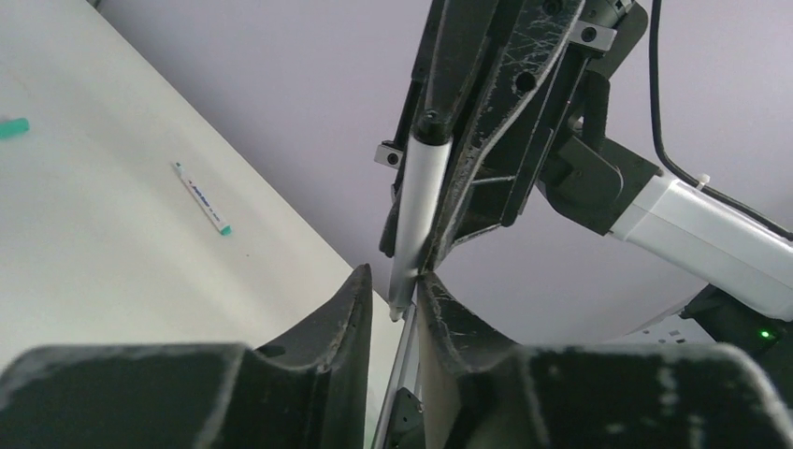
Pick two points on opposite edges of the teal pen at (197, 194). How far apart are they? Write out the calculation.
True size ≈ 11.5 cm
Edges: (173, 163), (228, 234)
Size in pixels = √((228 − 173)² + (234 − 163)²) = 90 px
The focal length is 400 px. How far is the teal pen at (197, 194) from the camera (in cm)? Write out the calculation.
Distance = focal length × true size ÷ size in pixels = 400 × 11.5 ÷ 90 = 51.1 cm
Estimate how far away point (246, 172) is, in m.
0.609
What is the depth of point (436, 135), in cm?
10.0
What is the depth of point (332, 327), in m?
0.088
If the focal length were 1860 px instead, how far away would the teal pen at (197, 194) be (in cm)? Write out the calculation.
Distance = focal length × true size ÷ size in pixels = 1860 × 11.5 ÷ 90 = 237.7 cm
